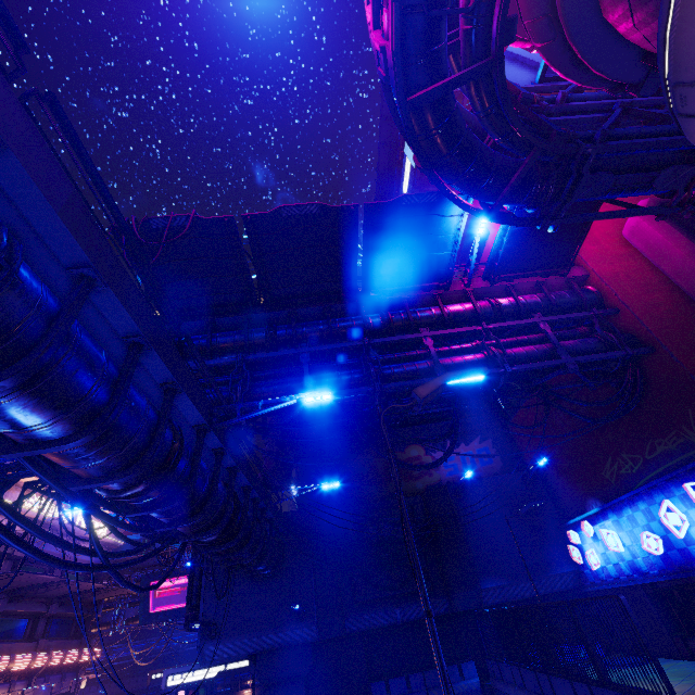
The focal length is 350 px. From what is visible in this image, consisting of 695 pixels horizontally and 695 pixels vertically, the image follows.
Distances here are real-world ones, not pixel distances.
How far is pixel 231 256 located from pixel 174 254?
2.02 m

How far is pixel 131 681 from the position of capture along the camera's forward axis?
4769 cm

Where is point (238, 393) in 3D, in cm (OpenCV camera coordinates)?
(-398, 168, 1266)

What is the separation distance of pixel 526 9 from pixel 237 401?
43.9ft

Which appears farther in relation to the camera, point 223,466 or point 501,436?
point 501,436

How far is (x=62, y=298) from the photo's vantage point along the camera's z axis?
5.41m

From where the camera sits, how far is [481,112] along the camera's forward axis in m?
8.73

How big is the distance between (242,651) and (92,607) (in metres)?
21.8

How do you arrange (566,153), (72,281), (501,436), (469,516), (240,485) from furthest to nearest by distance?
(501,436) → (469,516) → (240,485) → (566,153) → (72,281)

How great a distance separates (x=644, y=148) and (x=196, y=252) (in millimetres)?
14326

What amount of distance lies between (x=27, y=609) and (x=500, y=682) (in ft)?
98.1

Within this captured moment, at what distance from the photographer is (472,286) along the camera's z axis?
15.9 m

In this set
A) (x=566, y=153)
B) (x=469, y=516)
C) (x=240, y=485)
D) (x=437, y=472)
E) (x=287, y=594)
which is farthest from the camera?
(x=437, y=472)

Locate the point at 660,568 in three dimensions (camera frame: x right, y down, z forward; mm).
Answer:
(12488, 8809, 13852)

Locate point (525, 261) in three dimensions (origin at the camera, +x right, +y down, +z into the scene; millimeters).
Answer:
(8019, -3899, 15695)

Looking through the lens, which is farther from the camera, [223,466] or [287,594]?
[287,594]

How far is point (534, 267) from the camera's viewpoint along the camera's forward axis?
16.0m

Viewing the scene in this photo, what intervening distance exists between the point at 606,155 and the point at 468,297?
22.5ft

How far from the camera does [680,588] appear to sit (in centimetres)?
1452

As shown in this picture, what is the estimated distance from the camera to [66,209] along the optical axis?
456 cm

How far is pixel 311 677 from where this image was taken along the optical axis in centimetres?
1786

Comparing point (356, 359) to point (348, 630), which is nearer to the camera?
point (356, 359)

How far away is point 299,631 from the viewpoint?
1741cm
